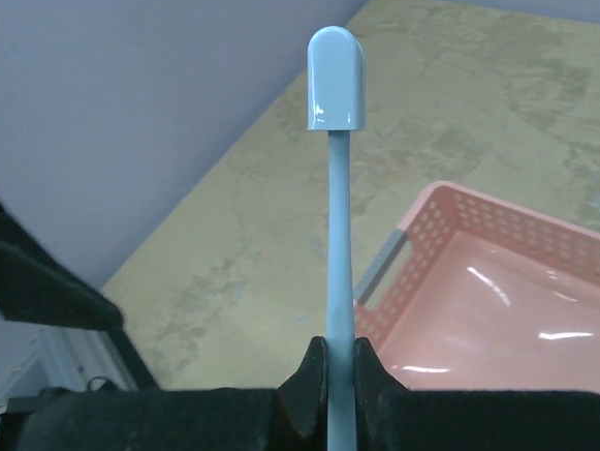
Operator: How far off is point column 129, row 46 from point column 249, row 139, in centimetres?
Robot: They're about 21.6 cm apart.
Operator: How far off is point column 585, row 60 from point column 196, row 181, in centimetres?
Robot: They're about 60.8 cm apart.
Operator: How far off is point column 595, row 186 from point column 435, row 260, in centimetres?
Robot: They're about 18.1 cm apart.
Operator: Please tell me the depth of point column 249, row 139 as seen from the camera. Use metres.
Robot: Depth: 0.761 m.
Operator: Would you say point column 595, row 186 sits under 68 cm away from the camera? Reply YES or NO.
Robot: YES
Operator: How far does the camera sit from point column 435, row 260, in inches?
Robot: Approximately 18.5 in.
